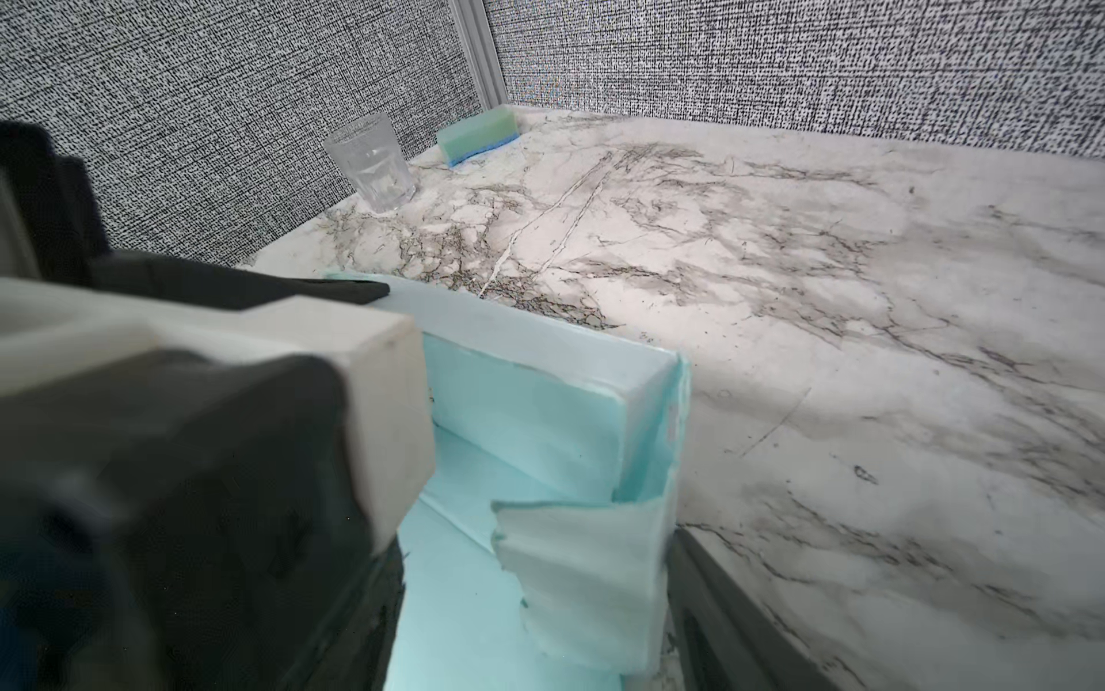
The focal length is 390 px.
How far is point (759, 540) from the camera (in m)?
0.16
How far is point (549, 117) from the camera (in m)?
0.58
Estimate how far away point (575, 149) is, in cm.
47.7
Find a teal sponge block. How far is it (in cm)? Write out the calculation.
Position in the image: (485, 131)
Endpoints: (441, 150), (514, 118)
Apparent size = √((514 - 441)² + (150 - 118)²) = 80 px
True size ≈ 11.1 cm
Distance from the camera = focal length · true size / apparent size = 390 · 11.1 / 80 = 54.1 cm
